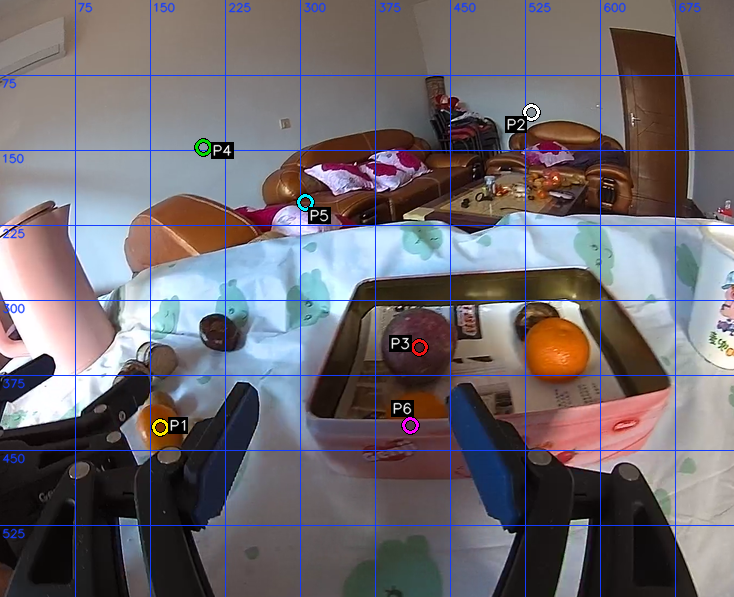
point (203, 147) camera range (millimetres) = 2087
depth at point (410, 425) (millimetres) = 143
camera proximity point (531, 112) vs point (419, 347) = point (419, 347)
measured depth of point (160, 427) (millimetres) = 188
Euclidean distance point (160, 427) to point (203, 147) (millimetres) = 2490
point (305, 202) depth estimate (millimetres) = 2263
